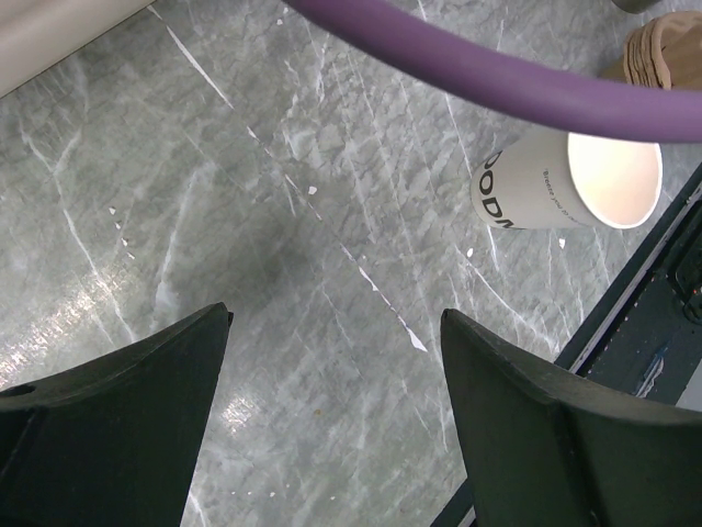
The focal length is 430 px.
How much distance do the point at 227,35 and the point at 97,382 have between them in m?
0.275

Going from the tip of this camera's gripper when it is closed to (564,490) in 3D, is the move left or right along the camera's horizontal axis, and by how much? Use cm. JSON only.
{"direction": "right", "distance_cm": 4.0}

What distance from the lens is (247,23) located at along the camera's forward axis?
0.294 metres

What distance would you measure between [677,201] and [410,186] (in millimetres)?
341

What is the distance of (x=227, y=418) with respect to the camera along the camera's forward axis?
0.277 meters

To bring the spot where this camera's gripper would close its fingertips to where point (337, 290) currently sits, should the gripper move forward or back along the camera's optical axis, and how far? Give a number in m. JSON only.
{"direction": "forward", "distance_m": 0.161}

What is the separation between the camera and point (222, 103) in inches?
11.22

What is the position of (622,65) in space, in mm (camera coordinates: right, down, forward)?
(246, -181, 382)

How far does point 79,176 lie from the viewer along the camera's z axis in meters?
0.251

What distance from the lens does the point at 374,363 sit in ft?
1.047

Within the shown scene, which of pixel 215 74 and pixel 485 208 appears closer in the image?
pixel 215 74

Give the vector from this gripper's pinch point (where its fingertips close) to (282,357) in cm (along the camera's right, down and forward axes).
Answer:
(-4.0, 4.4, 14.4)

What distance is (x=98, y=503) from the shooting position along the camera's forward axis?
7.7cm

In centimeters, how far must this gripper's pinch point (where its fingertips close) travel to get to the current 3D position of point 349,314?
16.5

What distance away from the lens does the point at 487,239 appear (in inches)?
14.37

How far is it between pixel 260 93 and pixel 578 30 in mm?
335

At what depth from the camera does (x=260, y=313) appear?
11.37 inches

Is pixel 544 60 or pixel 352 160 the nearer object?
pixel 352 160

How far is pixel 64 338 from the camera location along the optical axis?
245 mm

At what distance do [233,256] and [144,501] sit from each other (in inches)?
7.98

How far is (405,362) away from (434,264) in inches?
3.19

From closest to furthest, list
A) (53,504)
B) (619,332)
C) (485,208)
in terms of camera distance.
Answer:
(53,504)
(485,208)
(619,332)

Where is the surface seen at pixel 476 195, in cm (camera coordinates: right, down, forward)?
(10.4, -5.8, 35.1)

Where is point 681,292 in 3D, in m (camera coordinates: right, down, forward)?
(0.354, 0.028, 0.452)

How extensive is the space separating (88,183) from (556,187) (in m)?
0.287

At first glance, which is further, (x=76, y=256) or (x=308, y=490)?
(x=308, y=490)

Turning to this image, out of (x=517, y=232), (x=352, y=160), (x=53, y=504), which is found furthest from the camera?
(x=517, y=232)
